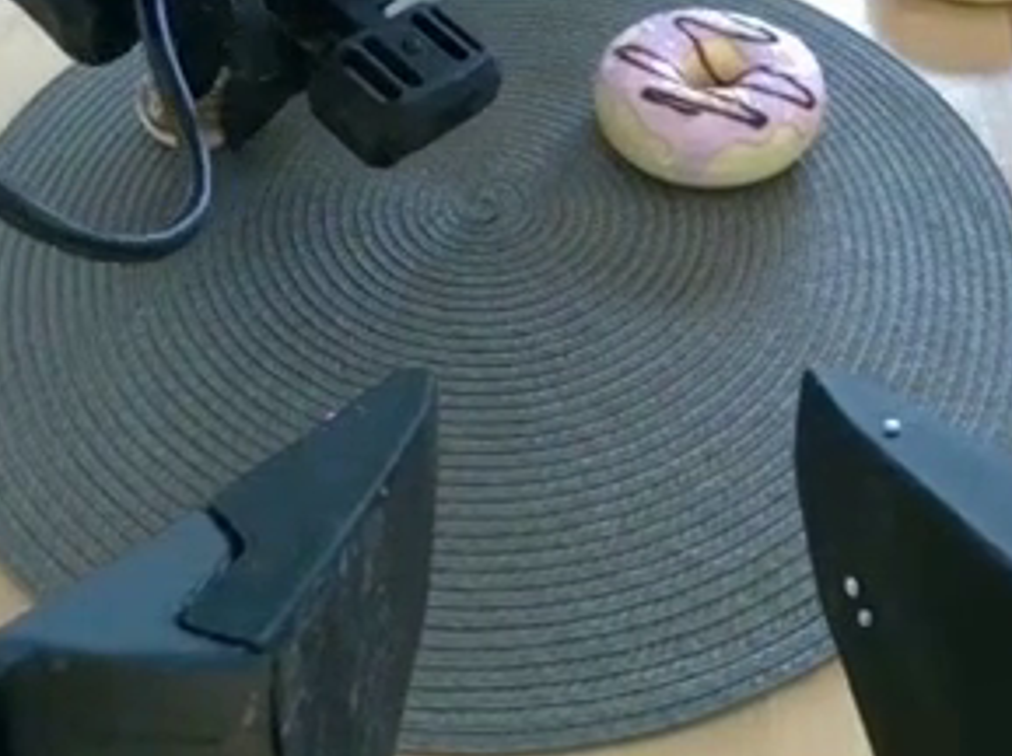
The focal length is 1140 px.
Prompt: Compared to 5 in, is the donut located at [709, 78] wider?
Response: No.

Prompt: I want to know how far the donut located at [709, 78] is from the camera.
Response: 41.1 cm.

